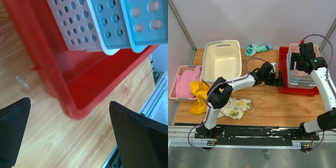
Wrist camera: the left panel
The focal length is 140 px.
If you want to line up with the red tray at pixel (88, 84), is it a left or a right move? right
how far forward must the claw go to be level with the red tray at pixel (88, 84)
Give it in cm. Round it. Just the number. 6
